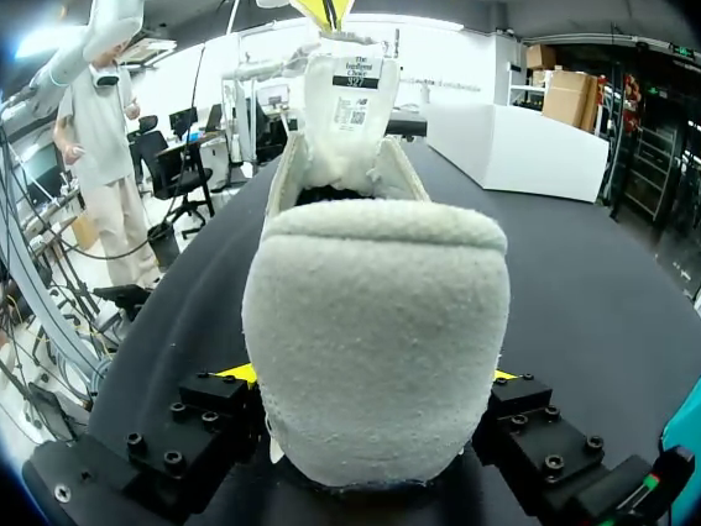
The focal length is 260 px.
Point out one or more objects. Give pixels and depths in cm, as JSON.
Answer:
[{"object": "upright tongue", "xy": [348, 95], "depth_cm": 12.9}]

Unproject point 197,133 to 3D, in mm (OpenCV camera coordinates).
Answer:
(-1098, -913, 1459)

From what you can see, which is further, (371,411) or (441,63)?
(441,63)

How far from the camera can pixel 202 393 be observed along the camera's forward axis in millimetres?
65

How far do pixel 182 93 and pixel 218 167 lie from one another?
3078mm

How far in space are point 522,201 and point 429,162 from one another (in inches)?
8.73

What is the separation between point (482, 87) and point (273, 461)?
16.137 feet

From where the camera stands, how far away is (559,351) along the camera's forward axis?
0.428 ft

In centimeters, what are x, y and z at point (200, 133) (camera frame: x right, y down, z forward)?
(-110.8, -94.4, 152.1)

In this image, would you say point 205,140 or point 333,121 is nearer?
point 333,121

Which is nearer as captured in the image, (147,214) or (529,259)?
(529,259)

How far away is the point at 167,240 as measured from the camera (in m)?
1.404

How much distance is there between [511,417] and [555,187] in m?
0.475

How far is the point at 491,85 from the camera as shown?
10.515 ft

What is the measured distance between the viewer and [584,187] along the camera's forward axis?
345mm

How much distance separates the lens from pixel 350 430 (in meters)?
0.056

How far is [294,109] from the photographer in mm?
3806

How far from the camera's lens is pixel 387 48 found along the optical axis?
46.13 inches
